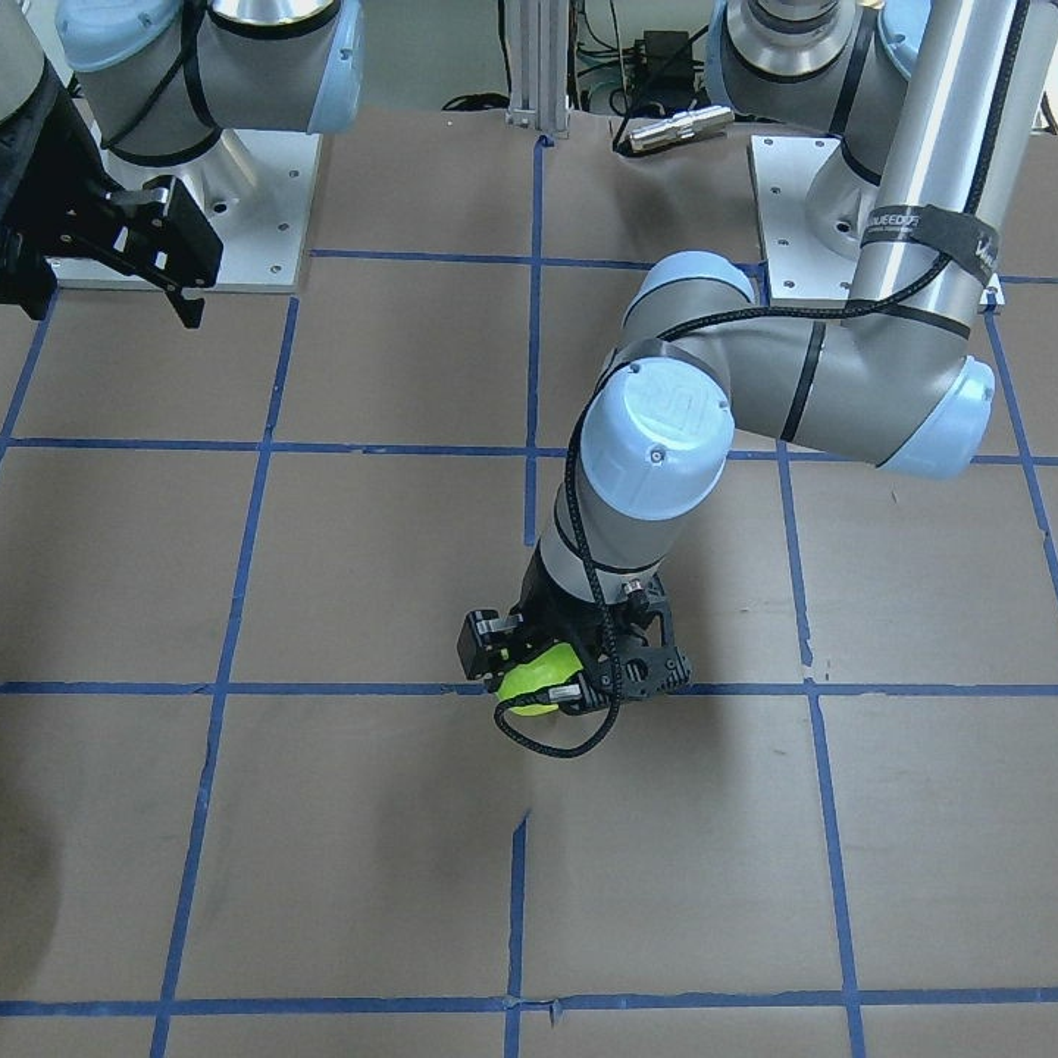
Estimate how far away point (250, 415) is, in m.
0.980
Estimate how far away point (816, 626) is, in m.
0.898
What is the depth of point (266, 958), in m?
0.742
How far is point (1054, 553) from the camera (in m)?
0.943
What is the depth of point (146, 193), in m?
0.520
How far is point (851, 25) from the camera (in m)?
0.926
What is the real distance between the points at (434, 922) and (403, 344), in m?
0.554
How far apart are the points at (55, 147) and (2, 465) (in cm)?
56.8
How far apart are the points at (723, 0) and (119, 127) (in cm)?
57.6
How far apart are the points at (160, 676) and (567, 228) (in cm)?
62.0
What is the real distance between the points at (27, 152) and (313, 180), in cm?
71.1
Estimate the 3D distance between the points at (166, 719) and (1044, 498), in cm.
80.6
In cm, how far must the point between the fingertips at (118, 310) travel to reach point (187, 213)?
11.0
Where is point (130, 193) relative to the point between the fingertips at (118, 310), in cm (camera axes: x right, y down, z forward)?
4.9, -4.0, -9.0
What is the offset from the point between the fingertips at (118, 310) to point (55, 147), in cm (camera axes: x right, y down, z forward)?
3.9, -4.3, -14.1
